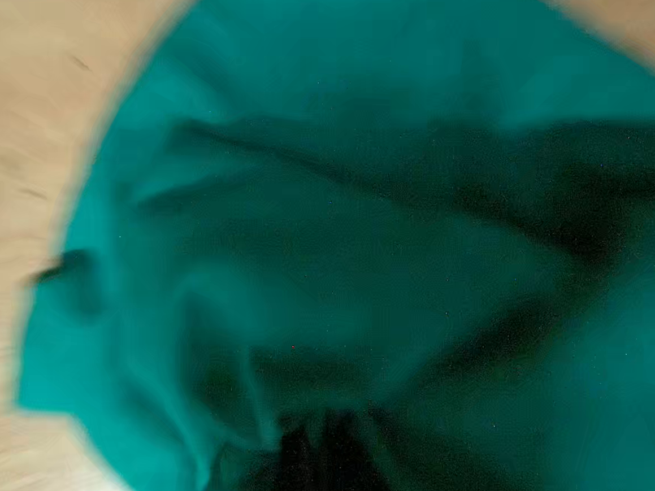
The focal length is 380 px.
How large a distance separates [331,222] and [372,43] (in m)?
0.063

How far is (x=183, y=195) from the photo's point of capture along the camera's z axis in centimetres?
13.4

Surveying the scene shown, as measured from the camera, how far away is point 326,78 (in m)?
0.136

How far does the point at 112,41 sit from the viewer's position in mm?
132

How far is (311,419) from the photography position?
0.297 ft

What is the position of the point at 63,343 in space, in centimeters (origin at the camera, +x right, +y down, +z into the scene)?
(-10.0, 3.4, 14.0)

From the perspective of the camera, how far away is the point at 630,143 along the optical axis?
0.147 metres

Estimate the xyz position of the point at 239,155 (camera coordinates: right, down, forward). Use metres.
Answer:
(-0.032, -0.031, 0.135)

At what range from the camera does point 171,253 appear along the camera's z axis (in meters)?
0.130

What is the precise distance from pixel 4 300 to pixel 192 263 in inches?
3.16

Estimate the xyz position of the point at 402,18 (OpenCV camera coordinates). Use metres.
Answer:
(0.027, -0.078, 0.134)

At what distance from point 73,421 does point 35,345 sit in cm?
3.1

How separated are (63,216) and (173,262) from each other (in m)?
0.050

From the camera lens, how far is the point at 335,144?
13.9cm

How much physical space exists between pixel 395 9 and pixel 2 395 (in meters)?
0.202

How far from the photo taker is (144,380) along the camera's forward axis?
13.5cm

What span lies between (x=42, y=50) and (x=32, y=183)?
0.047 metres

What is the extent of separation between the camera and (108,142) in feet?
0.441
